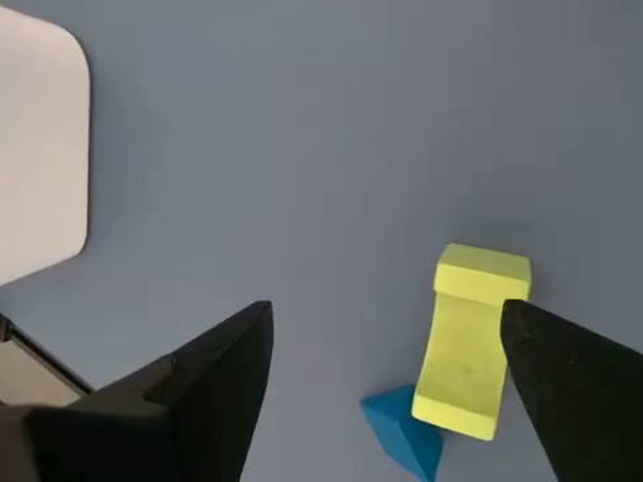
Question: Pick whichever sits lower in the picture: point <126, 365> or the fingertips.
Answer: point <126, 365>

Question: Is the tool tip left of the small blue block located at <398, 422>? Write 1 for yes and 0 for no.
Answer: 1

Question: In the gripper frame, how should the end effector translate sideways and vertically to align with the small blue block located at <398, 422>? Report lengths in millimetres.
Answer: right: 12 mm, down: 73 mm

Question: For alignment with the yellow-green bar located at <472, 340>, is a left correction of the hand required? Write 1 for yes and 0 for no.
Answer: 0

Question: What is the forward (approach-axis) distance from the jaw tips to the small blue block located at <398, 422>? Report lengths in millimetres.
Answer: 42 mm

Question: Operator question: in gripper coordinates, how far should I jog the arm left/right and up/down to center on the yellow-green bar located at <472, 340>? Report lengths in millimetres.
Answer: right: 37 mm, down: 35 mm

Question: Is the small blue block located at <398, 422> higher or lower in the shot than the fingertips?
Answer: lower

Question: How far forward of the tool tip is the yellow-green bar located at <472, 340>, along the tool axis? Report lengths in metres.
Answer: 0.042 m

